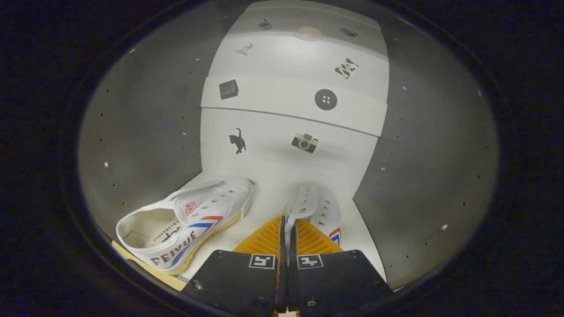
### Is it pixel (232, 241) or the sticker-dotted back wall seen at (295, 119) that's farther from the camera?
The sticker-dotted back wall seen at (295, 119) is deeper.

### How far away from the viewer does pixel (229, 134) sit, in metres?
Around 0.240 metres.

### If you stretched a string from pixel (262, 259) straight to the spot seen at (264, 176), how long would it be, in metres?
Best guess: 0.209 metres.

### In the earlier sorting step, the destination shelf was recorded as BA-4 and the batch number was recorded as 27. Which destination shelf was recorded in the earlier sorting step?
The destination shelf was recorded as BA-4.

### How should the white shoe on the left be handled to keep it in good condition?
It should be gripped gently and with clean contact surfaces so that the white upper is neither crushed nor soiled.

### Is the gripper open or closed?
Closed, or nearly so.

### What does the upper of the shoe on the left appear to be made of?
It appears to be made of a fabric such as canvas.

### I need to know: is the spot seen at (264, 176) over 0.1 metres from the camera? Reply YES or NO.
YES

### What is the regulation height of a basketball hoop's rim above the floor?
The regulation height of a basketball rim is 10 feet, or approximately 3.05 metres.

